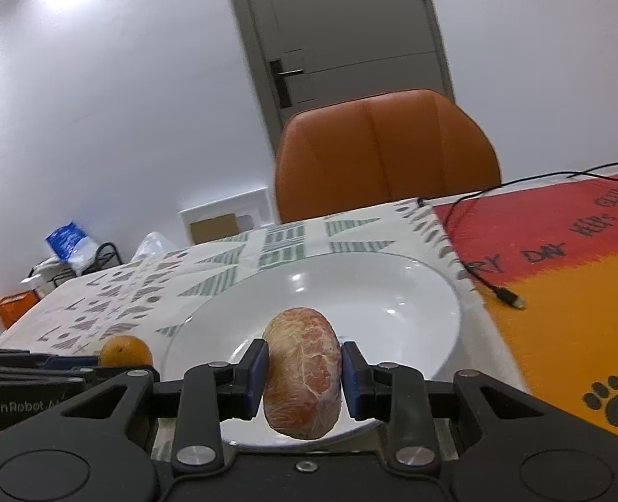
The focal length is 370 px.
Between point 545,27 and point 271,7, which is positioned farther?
point 271,7

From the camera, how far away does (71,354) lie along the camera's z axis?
343 mm

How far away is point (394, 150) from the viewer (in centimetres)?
78.9

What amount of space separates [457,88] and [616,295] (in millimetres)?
1550

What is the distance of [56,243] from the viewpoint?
1692 millimetres

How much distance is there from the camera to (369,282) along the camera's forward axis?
0.31 meters

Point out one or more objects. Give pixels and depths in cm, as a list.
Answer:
- orange (125, 351): 19.8 cm
- plate (396, 298): 28.3 cm

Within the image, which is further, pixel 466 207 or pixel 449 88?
pixel 449 88

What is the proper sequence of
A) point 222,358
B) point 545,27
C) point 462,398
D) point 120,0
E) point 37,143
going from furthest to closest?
point 37,143
point 120,0
point 545,27
point 222,358
point 462,398

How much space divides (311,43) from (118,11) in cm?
102.6

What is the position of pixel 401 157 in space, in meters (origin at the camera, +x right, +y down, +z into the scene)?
(0.204, -0.205, 0.788)

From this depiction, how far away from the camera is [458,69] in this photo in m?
1.42

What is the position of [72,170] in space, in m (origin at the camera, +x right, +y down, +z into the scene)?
(-1.330, -0.462, 1.768)

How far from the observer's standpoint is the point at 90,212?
186.2 cm

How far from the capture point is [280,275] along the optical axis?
1.101 ft

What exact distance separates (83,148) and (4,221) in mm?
901

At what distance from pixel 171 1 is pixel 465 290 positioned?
73.81 inches

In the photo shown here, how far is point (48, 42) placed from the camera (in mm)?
1464
